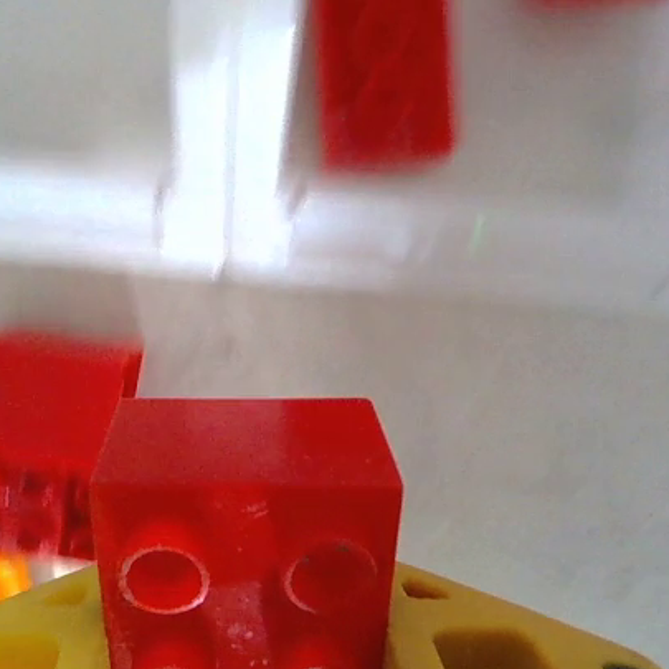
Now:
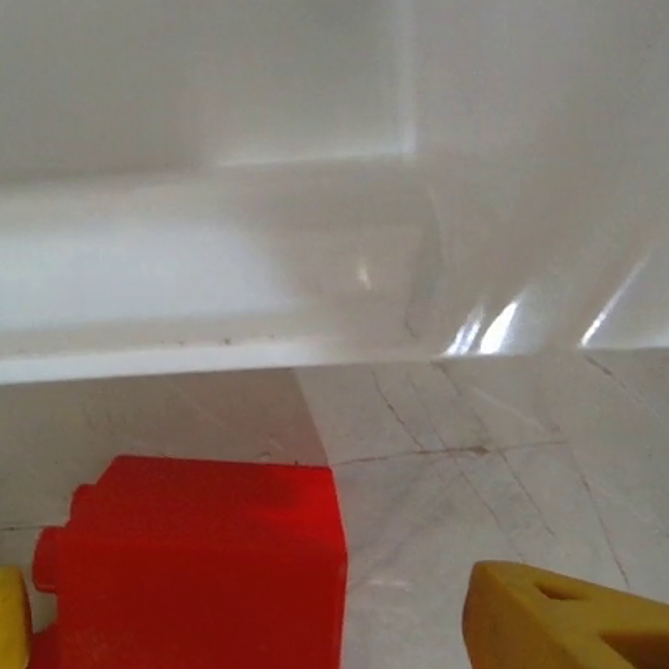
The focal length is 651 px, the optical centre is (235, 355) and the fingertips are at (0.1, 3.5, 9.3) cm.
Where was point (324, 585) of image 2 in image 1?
[109, 379]
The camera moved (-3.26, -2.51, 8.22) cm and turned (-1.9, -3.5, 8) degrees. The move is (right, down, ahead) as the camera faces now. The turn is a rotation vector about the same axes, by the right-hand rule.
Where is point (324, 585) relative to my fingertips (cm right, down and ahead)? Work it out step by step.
Match in image 1: (109, 379)
Lens distortion: small
With the camera's turn undone = (109, 379) rotated by (1.9, 3.5, -8) degrees = (153, 372)
Shift in y = 372 - 585 = -213 px
Pixels from centre = 372 - 355 = 17 px
Depth = (focal length * move down - pixels from centre * move ahead) / shift = (651 * (-2.51) - 17 * 8.22) / (-213) = (-1634.01 - 139.74) / (-213) = -1773.75 / (-213) = 8.3 cm
Right of the camera = (x - centre x) * depth / focal length = (324 - 235) * 8.3 / 651 = 1.1 cm
Down from the camera = (y - centre y) * depth / focal length = (585 - 355) * 8.3 / 651 = 2.9 cm
Offset = (right, down, depth) - fingertips = (1.1, 2.9, 8.3) - (0.1, 3.5, 9.3) = (1.0, -0.6, -1.0) cm
Between the fingers? yes
